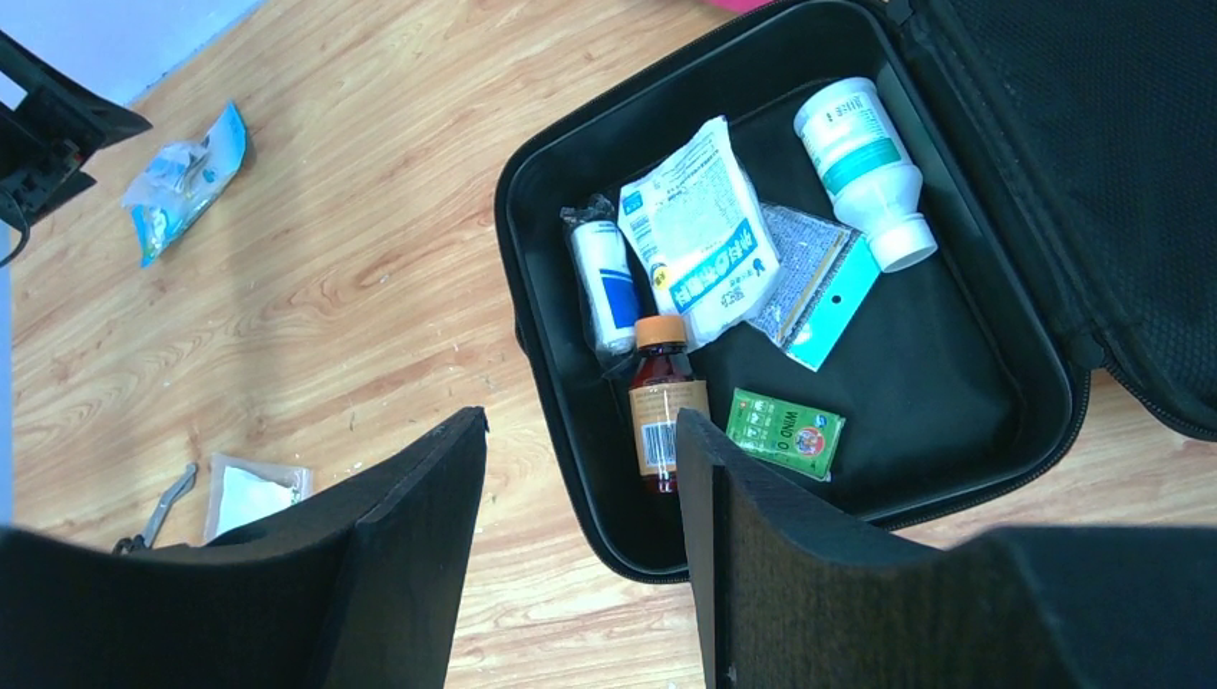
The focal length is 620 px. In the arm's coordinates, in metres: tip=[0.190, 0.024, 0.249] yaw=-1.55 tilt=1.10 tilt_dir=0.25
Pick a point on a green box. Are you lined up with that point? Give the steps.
Green box: pixel (788, 434)
Spot straight below the gripper: (761, 442)
Offset right in the picture ≈ 0.020 m
Offset up in the picture ≈ 0.004 m
Picture right, in the arm's axes = (cos(yaw), sin(yaw)) = (cos(-1.55), sin(-1.55)) = (0.021, -1.000)
Picture up, in the arm's axes = (-sin(yaw), cos(yaw)) = (1.000, 0.021)
Move = offset right * picture right + offset up * picture up = 0.020 * (0.021, -1.000) + 0.004 * (1.000, 0.021) = (0.004, -0.020) m
New position = tip + move = (0.190, 0.024) + (0.004, -0.020) = (0.194, 0.004) m
Distance to move = sqrt(0.004^2 + (-0.020)^2) = 0.02040 m
Lined up (within 0.02 m)? 0.02040 >= 0.02, so no
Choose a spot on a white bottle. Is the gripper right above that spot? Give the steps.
White bottle: pixel (868, 172)
Spot straight below the gripper: (761, 442)
Offset right in the picture ≈ 0.070 m
Offset up in the picture ≈ 0.133 m
Picture right, in the arm's axes = (cos(yaw), sin(yaw)) = (cos(-1.55), sin(-1.55)) = (0.021, -1.000)
Picture up, in the arm's axes = (-sin(yaw), cos(yaw)) = (1.000, 0.021)
Move = offset right * picture right + offset up * picture up = 0.070 * (0.021, -1.000) + 0.133 * (1.000, 0.021) = (0.134, -0.067) m
New position = tip + move = (0.190, 0.024) + (0.134, -0.067) = (0.324, -0.043) m
Distance to move = sqrt(0.134^2 + (-0.067)^2) = 0.150 m
Lined up (within 0.02 m)? 0.150 >= 0.02, so no
